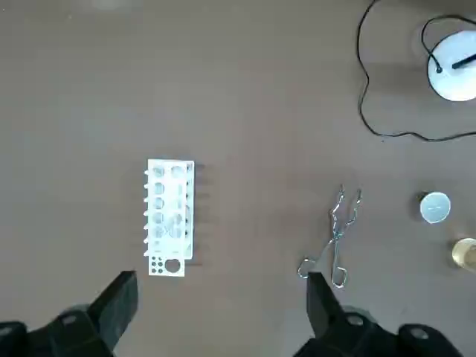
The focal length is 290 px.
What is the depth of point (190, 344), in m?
0.678
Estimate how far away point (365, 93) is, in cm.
61.1
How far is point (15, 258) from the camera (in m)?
0.656
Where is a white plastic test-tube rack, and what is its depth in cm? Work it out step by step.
Pixel: (170, 219)
Endpoints: (167, 275), (170, 160)
Apparent size = √((170 − 167)² + (275 − 160)²) = 115 px
Physical size ≈ 22.2 cm
Distance = focal length × physical size ÷ apparent size = 290 × 22.2 ÷ 115 = 56.0 cm
